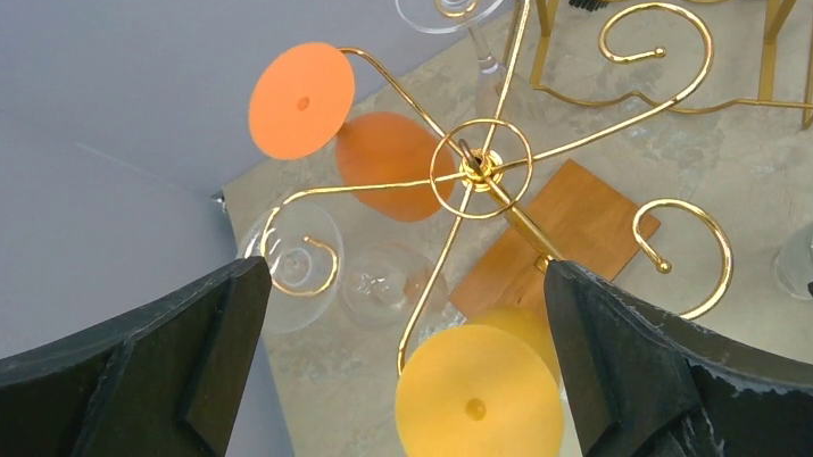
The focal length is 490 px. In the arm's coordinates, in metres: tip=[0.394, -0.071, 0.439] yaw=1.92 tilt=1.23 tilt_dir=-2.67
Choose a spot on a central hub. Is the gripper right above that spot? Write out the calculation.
Central hub: at (491, 160)
Going straight down, the gripper lands at: (553, 346)
Offset right in the picture ≈ 0.008 m, ignoring height (the point only appears left of the landing spot because of the viewpoint)
Offset up in the picture ≈ 0.079 m
Picture right, in the arm's axes = (cos(yaw), sin(yaw)) = (cos(1.92), sin(1.92)) = (-0.342, 0.940)
Picture up, in the arm's axes = (-sin(yaw), cos(yaw)) = (-0.940, -0.342)
Move = offset right · picture right + offset up · picture up = 0.008 · (-0.342, 0.940) + 0.079 · (-0.940, -0.342) = (-0.077, -0.019) m
Target = tip + move = (0.394, -0.071) + (-0.077, -0.019) = (0.317, -0.090) m
Length of the move = √((-0.077)² + (-0.019)²) = 0.079 m
Lined up (within 0.02 m)? 0.079 ≥ 0.02, so no
